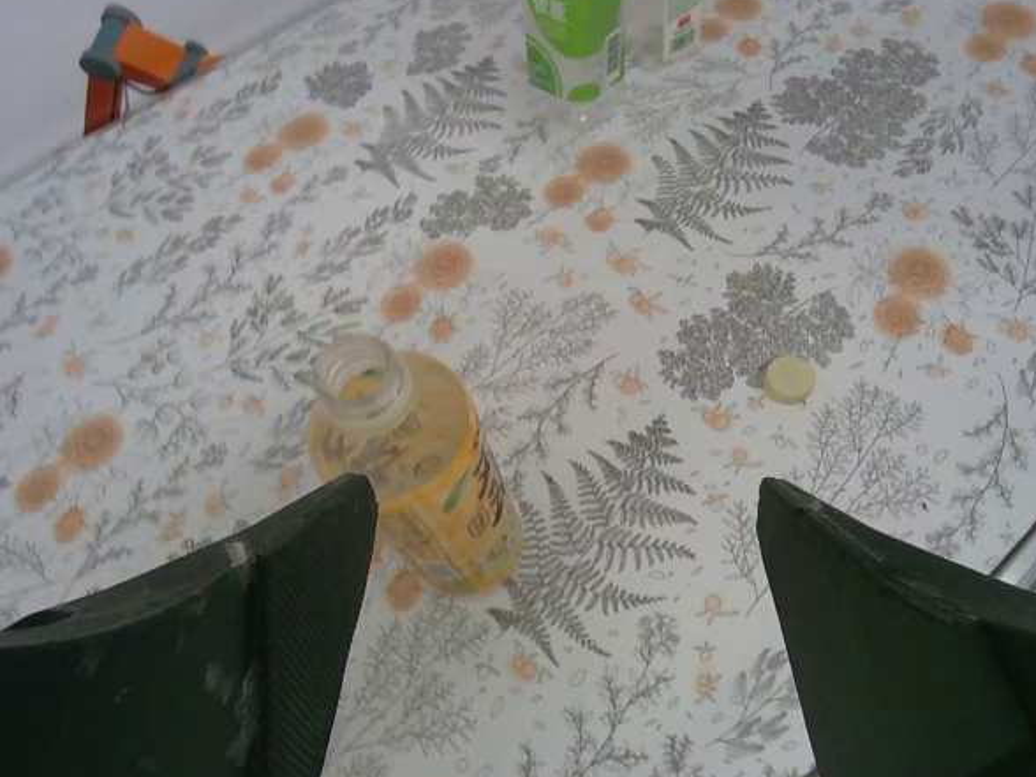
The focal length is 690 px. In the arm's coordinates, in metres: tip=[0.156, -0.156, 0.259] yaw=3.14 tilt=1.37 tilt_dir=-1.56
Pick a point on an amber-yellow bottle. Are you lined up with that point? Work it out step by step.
Amber-yellow bottle: pixel (423, 481)
Going straight down, the gripper lands at: (592, 659)
Error right in the picture ≈ -0.053 m
Error up in the picture ≈ 0.034 m
Picture right, in the arm's axes = (cos(yaw), sin(yaw)) = (cos(3.14), sin(3.14)) = (-1.000, 0.002)
Picture up, in the arm's axes = (-sin(yaw), cos(yaw)) = (-0.002, -1.000)
Move = error right * picture right + error up * picture up = -0.053 * (-1.000, 0.002) + 0.034 * (-0.002, -1.000) = (0.053, -0.034) m
Target = tip + move = (0.156, -0.156) + (0.053, -0.034) = (0.209, -0.190) m
Distance to move = sqrt(0.053^2 + (-0.034)^2) = 0.063 m
Lined up (within 0.02 m)? 0.063 >= 0.02, so no
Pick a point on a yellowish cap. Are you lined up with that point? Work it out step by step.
Yellowish cap: pixel (791, 379)
Going straight down, the gripper lands at: (592, 659)
Error right in the picture ≈ 0.124 m
Error up in the picture ≈ 0.160 m
Picture right, in the arm's axes = (cos(yaw), sin(yaw)) = (cos(3.14), sin(3.14)) = (-1.000, 0.002)
Picture up, in the arm's axes = (-sin(yaw), cos(yaw)) = (-0.002, -1.000)
Move = error right * picture right + error up * picture up = 0.124 * (-1.000, 0.002) + 0.160 * (-0.002, -1.000) = (-0.124, -0.160) m
Target = tip + move = (0.156, -0.156) + (-0.124, -0.160) = (0.032, -0.316) m
Distance to move = sqrt((-0.124)^2 + (-0.160)^2) = 0.202 m
Lined up (within 0.02 m)? 0.202 >= 0.02, so no
